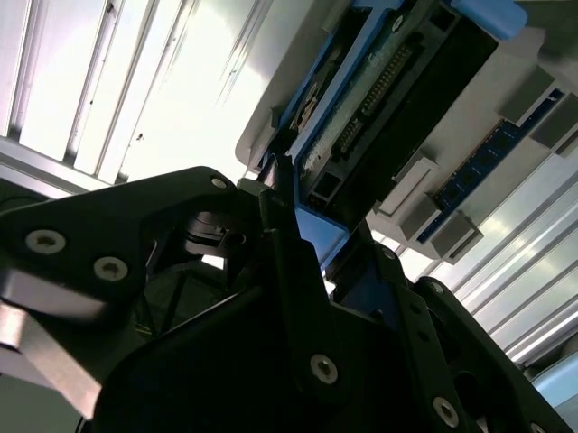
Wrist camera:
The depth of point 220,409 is 2 inches.
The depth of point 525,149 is 11 inches.
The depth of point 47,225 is 3 inches.
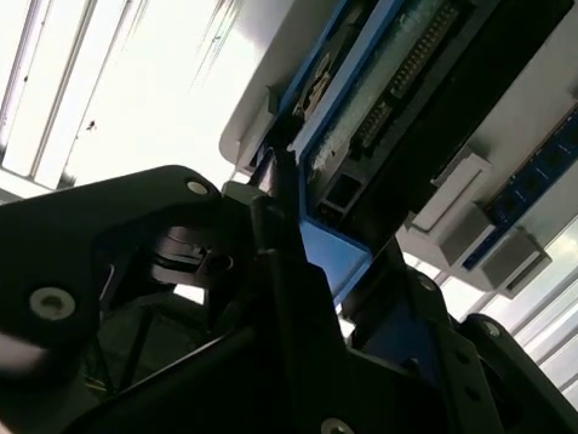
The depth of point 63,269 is 3 inches.
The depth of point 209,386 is 3 inches.
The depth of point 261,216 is 4 inches.
